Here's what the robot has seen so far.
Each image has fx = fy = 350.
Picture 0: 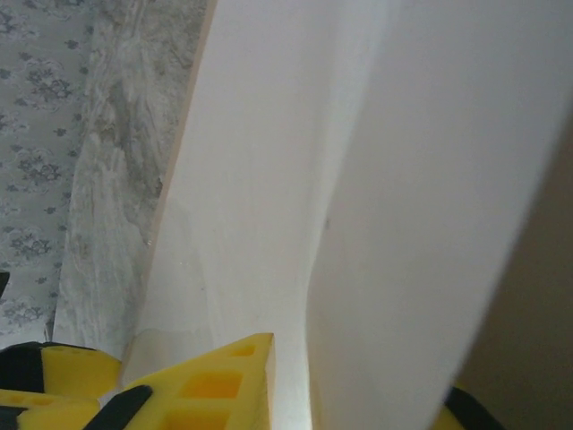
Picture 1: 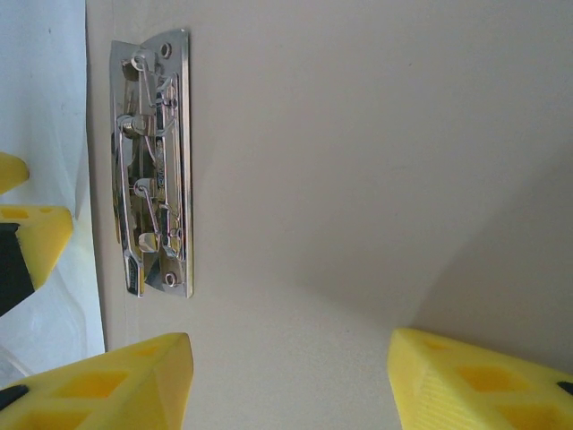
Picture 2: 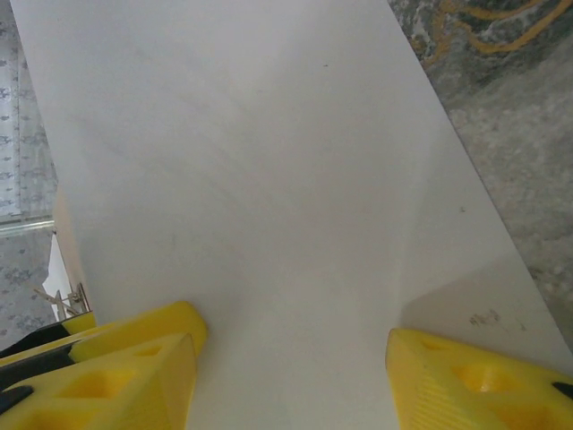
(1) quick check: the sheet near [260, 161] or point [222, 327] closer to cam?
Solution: The sheet near [260, 161]
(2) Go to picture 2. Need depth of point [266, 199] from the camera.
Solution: 0.124 m
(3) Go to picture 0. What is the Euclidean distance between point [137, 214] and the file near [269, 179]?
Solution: 0.161 m
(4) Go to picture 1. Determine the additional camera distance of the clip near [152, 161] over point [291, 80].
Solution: 0.035 m
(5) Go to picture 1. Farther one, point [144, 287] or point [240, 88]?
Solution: Point [144, 287]
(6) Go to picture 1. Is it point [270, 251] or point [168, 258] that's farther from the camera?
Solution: Point [168, 258]
